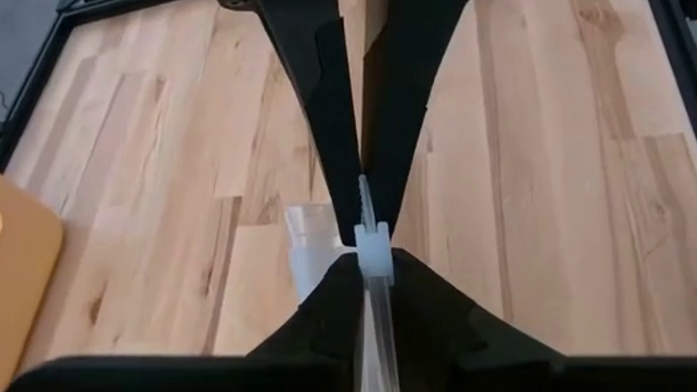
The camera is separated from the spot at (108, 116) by 0.525 m.
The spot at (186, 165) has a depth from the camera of 0.447 m.
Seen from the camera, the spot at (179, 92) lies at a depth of 0.506 m.
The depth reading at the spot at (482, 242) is 0.327 m.
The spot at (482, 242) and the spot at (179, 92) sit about 0.386 m from each other.
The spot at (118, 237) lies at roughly 0.429 m from the camera.
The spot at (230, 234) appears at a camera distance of 0.393 m.
